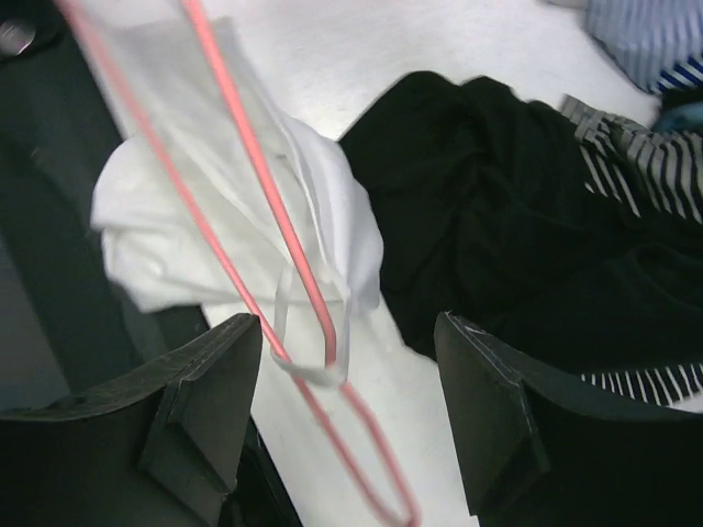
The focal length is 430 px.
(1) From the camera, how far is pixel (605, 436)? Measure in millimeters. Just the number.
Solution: 51
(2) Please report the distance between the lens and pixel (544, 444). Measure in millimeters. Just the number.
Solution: 68
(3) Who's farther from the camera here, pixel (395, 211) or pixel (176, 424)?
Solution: pixel (395, 211)
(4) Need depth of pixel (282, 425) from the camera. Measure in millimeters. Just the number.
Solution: 391
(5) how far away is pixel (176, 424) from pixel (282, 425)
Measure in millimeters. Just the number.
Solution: 336
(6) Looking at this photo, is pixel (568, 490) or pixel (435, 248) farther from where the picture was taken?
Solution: pixel (435, 248)
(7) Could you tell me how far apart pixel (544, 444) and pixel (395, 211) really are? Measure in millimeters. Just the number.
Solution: 333
